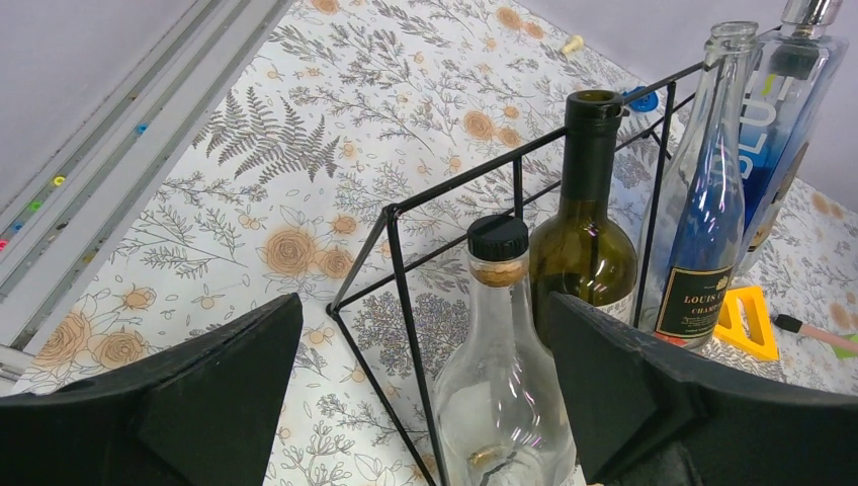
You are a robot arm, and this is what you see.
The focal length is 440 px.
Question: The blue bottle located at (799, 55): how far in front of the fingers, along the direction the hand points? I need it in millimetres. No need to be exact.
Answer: 261

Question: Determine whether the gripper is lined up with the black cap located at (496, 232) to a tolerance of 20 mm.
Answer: No.

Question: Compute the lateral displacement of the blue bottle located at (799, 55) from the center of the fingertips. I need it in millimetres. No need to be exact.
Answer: right 299

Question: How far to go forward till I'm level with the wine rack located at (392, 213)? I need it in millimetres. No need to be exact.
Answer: 53

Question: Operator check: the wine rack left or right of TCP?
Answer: left

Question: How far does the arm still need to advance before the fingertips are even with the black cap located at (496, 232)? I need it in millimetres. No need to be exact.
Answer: 52

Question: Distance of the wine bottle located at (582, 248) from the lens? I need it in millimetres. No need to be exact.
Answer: 265

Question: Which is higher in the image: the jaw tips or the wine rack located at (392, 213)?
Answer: The wine rack located at (392, 213).

